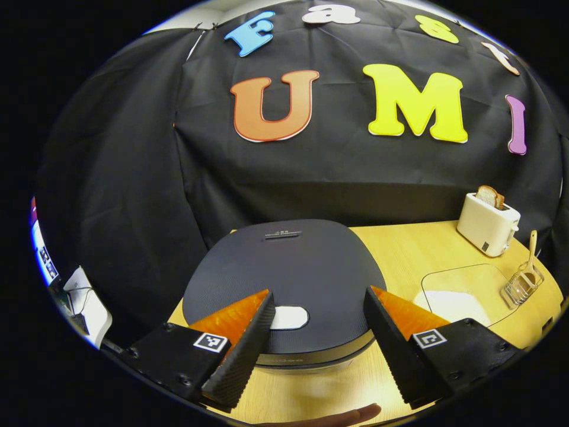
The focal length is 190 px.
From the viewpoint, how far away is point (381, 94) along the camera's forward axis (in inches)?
15.08

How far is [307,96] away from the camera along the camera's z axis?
0.478 m

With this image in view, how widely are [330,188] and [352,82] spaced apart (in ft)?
1.298

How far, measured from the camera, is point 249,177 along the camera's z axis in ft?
2.054

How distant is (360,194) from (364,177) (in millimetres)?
63

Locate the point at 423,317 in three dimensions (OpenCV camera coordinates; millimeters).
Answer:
(79, 73, 73)

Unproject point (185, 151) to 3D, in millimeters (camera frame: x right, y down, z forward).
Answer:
(-417, -278, 652)

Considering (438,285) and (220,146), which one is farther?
(220,146)

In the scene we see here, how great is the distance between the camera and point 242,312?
110mm

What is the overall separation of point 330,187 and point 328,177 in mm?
37

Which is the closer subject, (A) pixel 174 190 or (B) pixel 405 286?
(B) pixel 405 286

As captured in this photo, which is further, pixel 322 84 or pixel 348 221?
pixel 348 221

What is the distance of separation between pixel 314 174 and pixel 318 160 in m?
0.051

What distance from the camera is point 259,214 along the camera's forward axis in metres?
0.695

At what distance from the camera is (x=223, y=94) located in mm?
549

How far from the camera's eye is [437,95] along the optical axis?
30.2 centimetres

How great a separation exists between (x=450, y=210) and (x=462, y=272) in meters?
0.311

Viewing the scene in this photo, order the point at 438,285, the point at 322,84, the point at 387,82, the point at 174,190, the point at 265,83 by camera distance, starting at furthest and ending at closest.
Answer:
the point at 174,190
the point at 265,83
the point at 322,84
the point at 387,82
the point at 438,285

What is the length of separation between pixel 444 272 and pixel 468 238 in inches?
8.42

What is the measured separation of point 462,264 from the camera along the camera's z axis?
1.000 ft

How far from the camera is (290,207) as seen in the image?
0.640 metres

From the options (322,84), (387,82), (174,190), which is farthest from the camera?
(174,190)

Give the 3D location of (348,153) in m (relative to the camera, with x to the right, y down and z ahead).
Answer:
(0.181, -0.200, 0.500)
